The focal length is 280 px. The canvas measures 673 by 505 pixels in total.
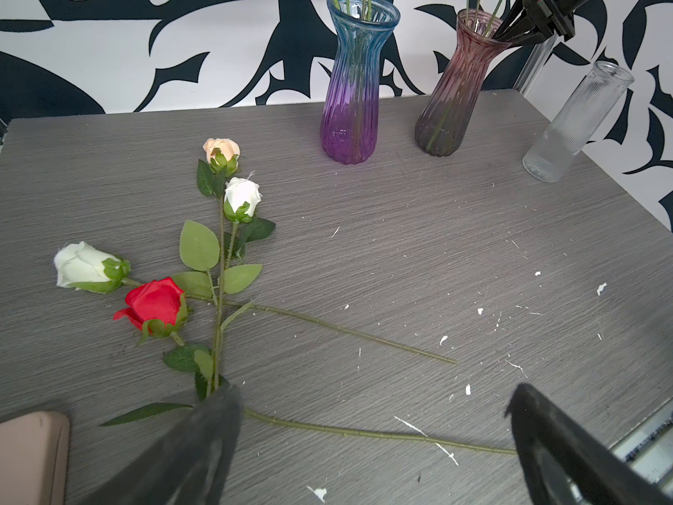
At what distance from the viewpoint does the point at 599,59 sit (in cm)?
60.0

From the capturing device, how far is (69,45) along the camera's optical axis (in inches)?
19.33

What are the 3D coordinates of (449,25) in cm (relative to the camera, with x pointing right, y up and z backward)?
(26.8, 50.1, -61.6)

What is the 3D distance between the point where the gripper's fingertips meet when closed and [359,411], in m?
0.253

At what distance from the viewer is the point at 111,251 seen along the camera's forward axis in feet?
1.342

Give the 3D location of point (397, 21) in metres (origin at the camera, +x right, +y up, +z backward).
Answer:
(0.083, 0.292, -0.363)

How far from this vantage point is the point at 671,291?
42.2 centimetres

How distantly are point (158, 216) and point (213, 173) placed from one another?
97mm

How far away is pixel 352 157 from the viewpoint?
20.35 inches

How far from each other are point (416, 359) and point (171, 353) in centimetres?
27.8

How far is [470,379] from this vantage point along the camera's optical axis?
33.9 cm

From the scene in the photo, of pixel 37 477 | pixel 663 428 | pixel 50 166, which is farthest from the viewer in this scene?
pixel 50 166

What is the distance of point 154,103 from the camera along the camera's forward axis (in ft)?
1.906

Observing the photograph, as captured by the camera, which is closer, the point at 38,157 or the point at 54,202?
the point at 54,202

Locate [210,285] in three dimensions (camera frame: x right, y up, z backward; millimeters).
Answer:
(-153, -37, -378)

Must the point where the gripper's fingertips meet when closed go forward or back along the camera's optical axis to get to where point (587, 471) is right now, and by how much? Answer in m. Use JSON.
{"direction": "back", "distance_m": 0.038}

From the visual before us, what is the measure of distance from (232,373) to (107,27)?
540 mm

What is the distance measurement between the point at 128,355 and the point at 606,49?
1.065 meters

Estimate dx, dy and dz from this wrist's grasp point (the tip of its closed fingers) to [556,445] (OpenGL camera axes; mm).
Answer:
(45, 1, 28)

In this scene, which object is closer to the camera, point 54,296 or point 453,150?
point 54,296

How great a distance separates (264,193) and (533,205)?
50.7 centimetres

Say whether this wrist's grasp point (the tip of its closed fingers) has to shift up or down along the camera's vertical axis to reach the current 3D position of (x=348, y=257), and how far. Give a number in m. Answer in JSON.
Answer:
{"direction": "up", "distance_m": 0.041}

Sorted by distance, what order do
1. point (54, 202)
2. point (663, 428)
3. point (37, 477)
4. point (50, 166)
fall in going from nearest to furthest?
point (37, 477)
point (663, 428)
point (54, 202)
point (50, 166)

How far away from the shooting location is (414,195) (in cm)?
50.2

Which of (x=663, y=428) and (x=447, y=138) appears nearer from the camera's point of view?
(x=663, y=428)

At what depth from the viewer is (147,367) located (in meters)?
0.338

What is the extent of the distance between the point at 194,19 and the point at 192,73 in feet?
0.279
